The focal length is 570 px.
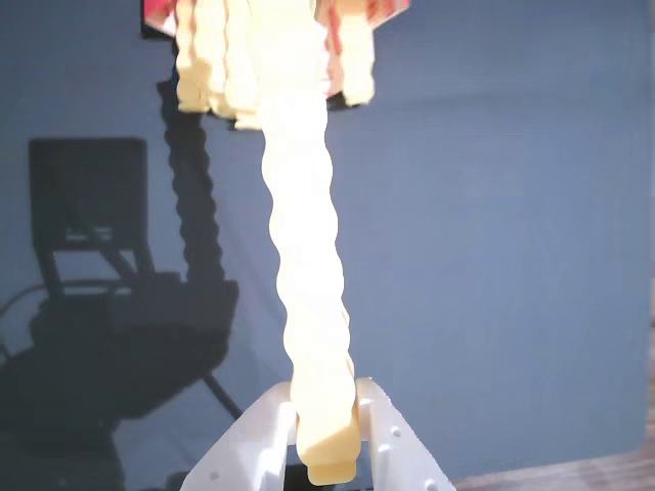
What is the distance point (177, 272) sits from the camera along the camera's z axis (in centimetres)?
21.4

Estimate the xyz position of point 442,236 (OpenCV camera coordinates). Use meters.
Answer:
(0.029, -0.002, 0.218)

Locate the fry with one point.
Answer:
(302, 257)

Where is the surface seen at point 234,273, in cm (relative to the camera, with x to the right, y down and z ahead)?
(-5.2, 1.2, 21.5)

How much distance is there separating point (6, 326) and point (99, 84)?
0.123m

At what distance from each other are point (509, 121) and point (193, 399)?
17.3 cm

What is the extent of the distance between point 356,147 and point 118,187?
0.099 meters

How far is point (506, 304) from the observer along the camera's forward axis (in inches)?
8.71

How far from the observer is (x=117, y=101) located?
20.6cm

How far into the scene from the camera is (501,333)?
0.729 ft

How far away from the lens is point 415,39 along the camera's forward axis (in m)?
0.210

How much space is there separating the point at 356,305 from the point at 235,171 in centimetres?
7.0

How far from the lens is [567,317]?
0.729 ft

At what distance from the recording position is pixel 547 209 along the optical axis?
218 millimetres

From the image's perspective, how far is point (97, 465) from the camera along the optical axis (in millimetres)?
219
